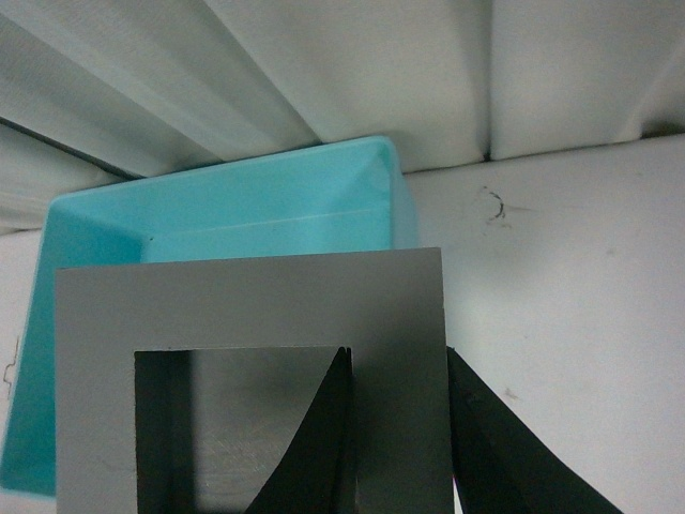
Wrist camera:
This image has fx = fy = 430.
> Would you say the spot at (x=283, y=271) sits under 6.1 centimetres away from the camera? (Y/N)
N
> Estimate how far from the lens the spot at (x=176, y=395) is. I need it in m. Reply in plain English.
Along the camera's viewing axis, the spot at (x=176, y=395) is 0.106 metres out.
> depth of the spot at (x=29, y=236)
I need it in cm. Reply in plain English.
In this image, the depth of the spot at (x=29, y=236) is roughly 54.0 centimetres.
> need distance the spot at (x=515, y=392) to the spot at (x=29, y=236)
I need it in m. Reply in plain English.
The segment joining the spot at (x=515, y=392) and the spot at (x=29, y=236) has a length of 0.589 metres.
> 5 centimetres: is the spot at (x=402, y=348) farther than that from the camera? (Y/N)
Y
